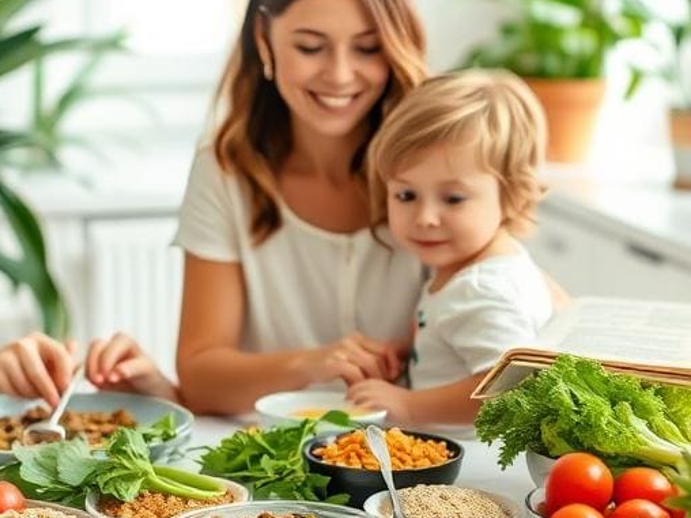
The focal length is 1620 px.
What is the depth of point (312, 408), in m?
1.972
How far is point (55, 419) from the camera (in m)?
1.844
